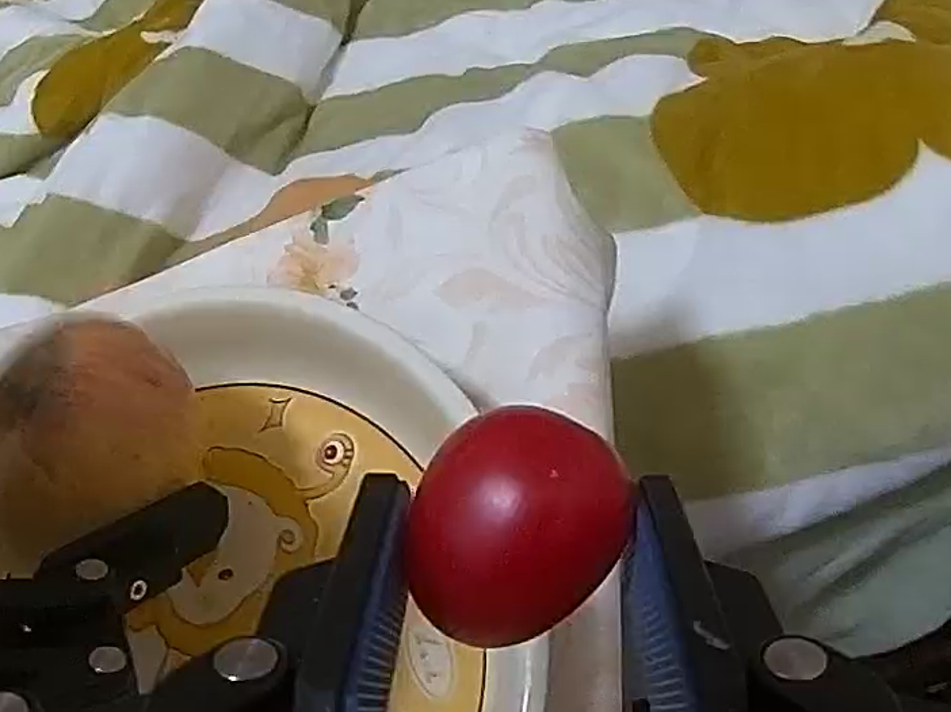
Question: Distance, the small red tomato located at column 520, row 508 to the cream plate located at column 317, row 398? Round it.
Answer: 14 centimetres or so.

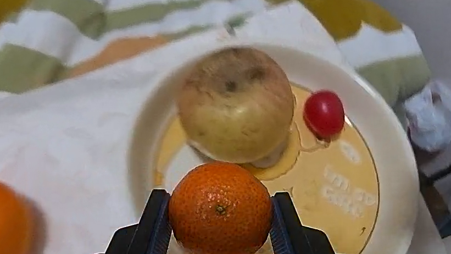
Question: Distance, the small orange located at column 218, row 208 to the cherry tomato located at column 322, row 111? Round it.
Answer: 16 centimetres or so.

